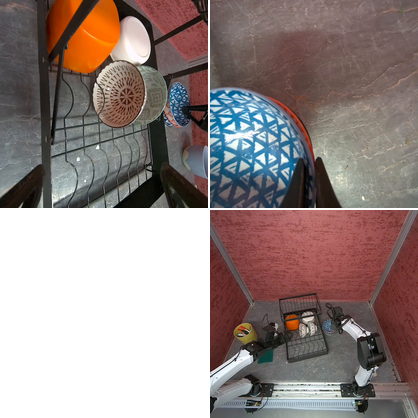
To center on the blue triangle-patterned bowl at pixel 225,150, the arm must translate left.
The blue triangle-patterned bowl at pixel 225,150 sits 12 centimeters from the camera.
